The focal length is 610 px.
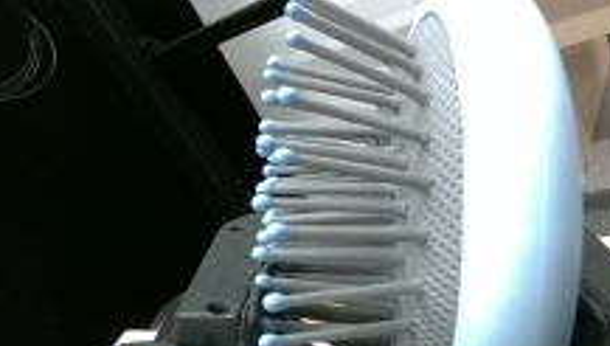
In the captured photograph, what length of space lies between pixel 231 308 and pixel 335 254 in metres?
0.015

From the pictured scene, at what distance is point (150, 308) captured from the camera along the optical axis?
1491 mm

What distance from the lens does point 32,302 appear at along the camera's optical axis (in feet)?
4.314

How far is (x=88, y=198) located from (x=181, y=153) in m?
0.232

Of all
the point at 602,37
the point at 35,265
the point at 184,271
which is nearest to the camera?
the point at 35,265

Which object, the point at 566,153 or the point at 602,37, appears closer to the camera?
the point at 566,153

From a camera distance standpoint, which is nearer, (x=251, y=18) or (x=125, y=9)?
(x=251, y=18)

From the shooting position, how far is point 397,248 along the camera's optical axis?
80 millimetres

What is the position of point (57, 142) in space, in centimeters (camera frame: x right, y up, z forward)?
(-53.9, 6.5, 138.2)

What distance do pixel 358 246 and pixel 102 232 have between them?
143.0 cm

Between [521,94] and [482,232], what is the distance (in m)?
0.017

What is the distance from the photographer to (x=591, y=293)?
0.258ft

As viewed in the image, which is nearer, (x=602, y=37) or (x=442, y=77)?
(x=442, y=77)

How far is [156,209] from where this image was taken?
150.7cm

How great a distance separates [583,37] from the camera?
49.34 inches

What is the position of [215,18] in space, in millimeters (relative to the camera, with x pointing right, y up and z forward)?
(-224, 389, 1600)

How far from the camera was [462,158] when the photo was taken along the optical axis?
0.245 feet

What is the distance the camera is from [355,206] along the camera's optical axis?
8.3cm

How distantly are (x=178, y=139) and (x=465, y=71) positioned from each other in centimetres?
140.8

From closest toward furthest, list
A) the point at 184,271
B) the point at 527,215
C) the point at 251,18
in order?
the point at 527,215, the point at 251,18, the point at 184,271

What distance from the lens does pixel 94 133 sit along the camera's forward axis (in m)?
1.426

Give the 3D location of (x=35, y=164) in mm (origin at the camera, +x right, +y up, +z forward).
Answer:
(-575, 16, 1350)

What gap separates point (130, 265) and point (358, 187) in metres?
1.460
